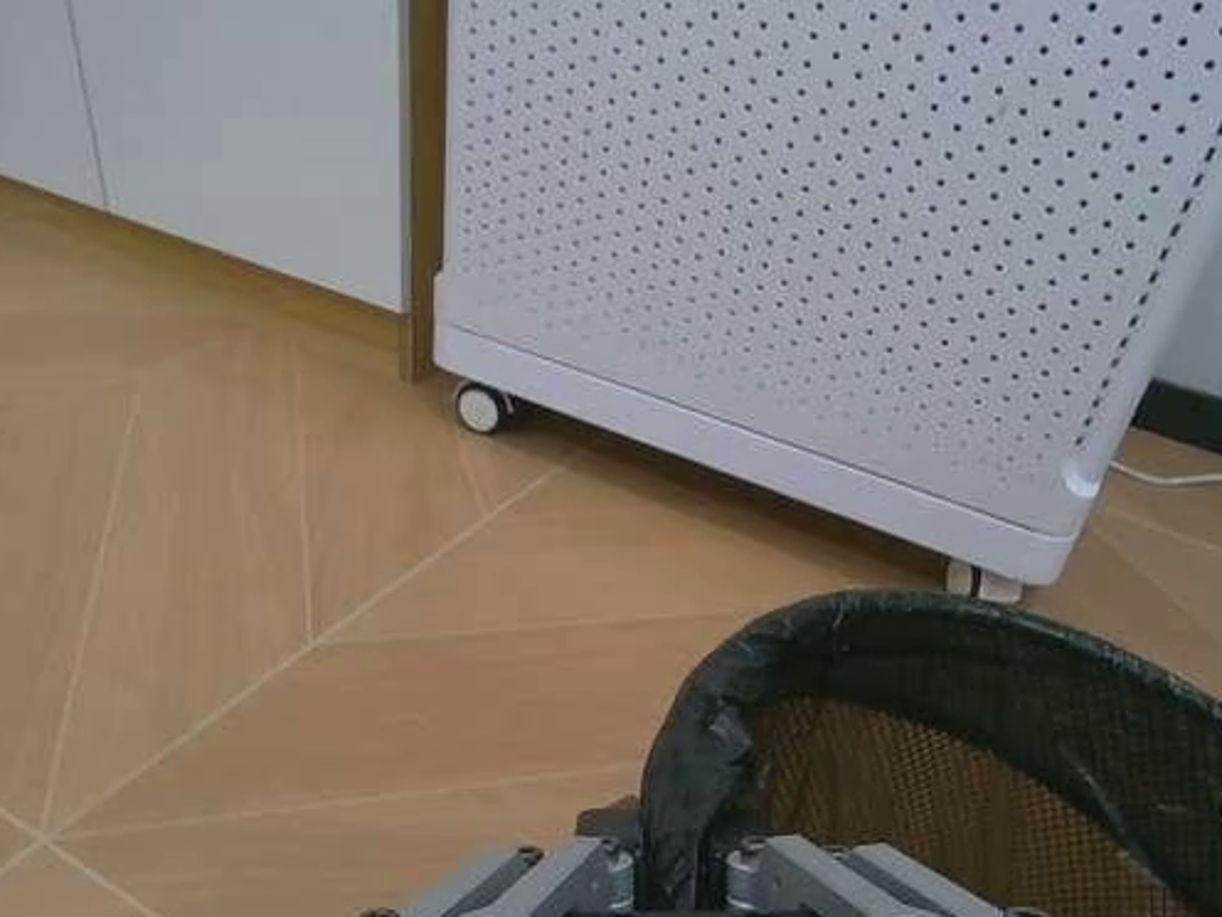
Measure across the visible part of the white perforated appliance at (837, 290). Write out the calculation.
Real size ~ 55.8 cm
Edge pixels: (439, 290), (1186, 290)
Size in pixels = 1186 - 439 = 747 px
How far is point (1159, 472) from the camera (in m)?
1.014
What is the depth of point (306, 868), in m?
0.510
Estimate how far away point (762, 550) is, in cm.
80.3
